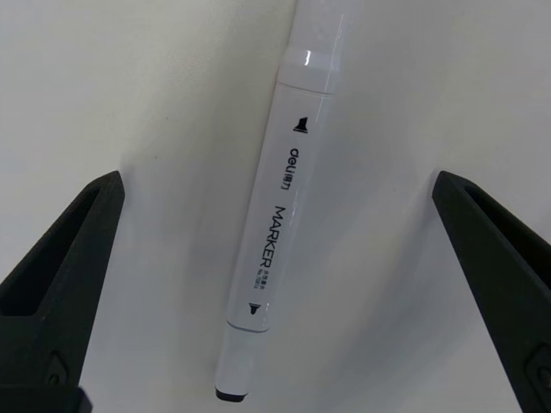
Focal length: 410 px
Prompt: distance from camera to the spot at pixel (x=336, y=367)? Reply in plain English.
Response: From the viewpoint of this photo, the spot at pixel (x=336, y=367) is 15.9 centimetres away.

Prompt: If I drew a straight line from the spot at pixel (x=518, y=211) to the black marker near (x=279, y=223), how long would it be? Reply in plain English.
Response: The actual distance between the spot at pixel (x=518, y=211) and the black marker near (x=279, y=223) is close to 7.6 centimetres.

Prompt: The black marker near (x=279, y=223) closer than 5 centimetres to the lens? Return a boolean.
Response: false

